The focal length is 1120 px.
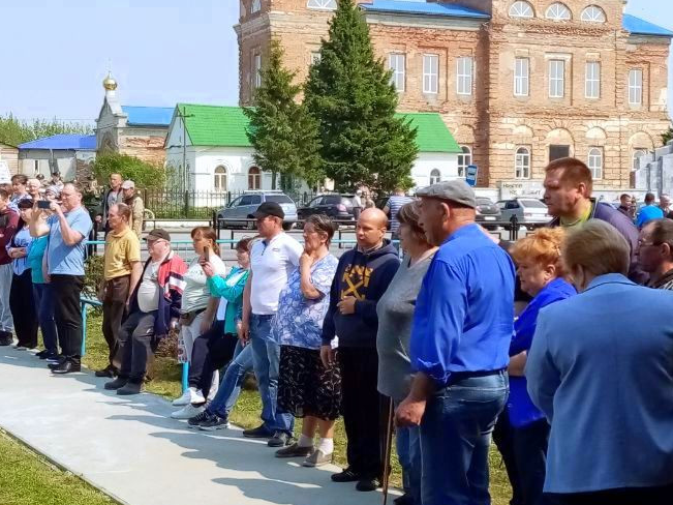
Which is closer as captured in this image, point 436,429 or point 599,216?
point 436,429

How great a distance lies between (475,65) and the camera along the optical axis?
221ft

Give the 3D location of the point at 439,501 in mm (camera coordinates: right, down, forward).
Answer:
(454, 1090, 4927)

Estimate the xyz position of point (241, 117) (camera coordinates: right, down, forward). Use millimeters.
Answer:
(-5441, -7727, 63933)

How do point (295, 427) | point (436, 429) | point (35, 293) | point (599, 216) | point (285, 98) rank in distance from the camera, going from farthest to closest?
point (285, 98)
point (35, 293)
point (295, 427)
point (599, 216)
point (436, 429)

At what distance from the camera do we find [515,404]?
19.1 ft

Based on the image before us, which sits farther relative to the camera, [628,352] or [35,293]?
[35,293]

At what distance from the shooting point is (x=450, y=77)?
66.9 meters

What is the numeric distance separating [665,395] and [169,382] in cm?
839

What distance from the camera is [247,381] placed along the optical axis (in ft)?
38.3

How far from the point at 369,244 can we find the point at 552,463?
133 inches

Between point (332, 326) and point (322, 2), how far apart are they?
2273 inches

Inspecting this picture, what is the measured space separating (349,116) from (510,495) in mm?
48658

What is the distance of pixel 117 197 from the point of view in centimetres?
1572

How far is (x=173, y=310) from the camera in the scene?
11.3 metres

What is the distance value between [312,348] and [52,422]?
2.73m

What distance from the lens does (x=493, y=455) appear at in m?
8.82

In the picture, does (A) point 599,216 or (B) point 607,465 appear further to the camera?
(A) point 599,216

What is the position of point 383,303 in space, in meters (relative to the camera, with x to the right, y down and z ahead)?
(0.24, 0.26, 5.79)

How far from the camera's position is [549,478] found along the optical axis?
4.09 meters

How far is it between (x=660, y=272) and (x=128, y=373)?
6627 mm

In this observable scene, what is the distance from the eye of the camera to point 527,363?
4210mm

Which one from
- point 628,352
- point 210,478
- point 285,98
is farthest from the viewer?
point 285,98
